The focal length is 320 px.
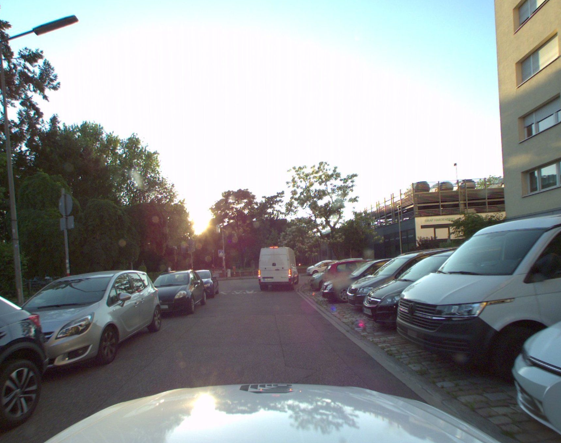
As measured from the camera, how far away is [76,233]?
50.4 ft

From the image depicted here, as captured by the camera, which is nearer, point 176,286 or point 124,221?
point 176,286

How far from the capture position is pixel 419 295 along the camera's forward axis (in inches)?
183

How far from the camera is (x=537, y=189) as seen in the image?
57.4ft

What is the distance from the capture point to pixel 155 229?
18.7m

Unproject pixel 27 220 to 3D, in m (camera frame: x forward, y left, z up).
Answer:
(14.71, 12.17, 0.04)

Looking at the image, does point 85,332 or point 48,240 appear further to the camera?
point 48,240

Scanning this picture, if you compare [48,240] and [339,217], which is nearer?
[48,240]

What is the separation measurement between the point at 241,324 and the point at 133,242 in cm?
1172

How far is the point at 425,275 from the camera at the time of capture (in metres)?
5.33

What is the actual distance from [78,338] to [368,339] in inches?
208

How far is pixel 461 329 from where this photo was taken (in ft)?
12.7

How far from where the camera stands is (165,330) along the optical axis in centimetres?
770

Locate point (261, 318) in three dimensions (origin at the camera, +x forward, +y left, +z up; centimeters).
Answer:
(908, 56, -282)

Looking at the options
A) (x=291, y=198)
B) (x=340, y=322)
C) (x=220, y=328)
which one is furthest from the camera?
(x=291, y=198)

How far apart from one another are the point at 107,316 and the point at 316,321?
17.6 feet

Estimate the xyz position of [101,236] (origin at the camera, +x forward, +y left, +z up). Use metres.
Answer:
(16.31, 9.47, -0.76)

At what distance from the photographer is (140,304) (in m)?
6.57

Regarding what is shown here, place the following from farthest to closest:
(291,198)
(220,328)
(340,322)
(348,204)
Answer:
(291,198) → (348,204) → (340,322) → (220,328)

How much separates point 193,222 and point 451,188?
3370 centimetres

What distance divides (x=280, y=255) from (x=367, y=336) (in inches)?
464

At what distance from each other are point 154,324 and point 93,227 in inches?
443

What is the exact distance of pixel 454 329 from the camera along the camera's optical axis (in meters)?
3.95
